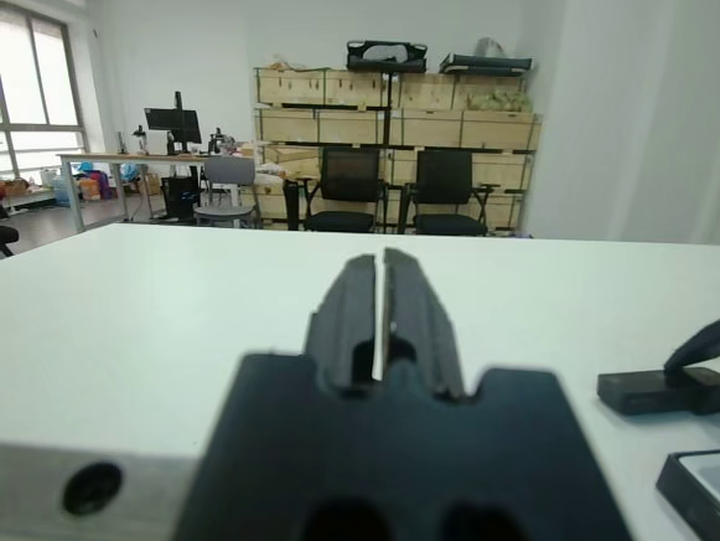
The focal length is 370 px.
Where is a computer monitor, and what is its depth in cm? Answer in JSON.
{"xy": [158, 118], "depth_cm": 308.6}
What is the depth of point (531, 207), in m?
2.62
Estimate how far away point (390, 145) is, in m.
2.85
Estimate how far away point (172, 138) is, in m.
3.13
